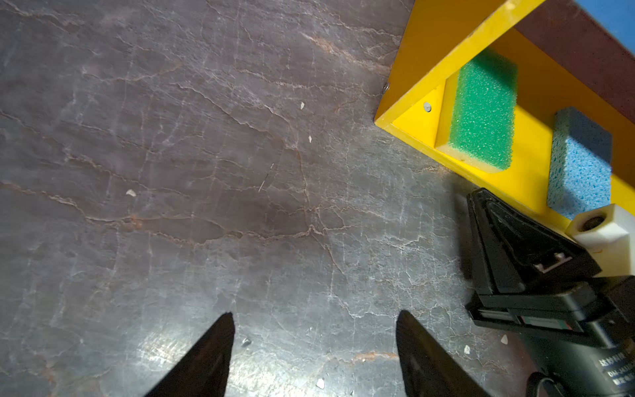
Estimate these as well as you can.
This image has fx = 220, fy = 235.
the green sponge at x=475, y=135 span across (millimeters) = 72
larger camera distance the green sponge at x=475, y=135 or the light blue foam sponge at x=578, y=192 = light blue foam sponge
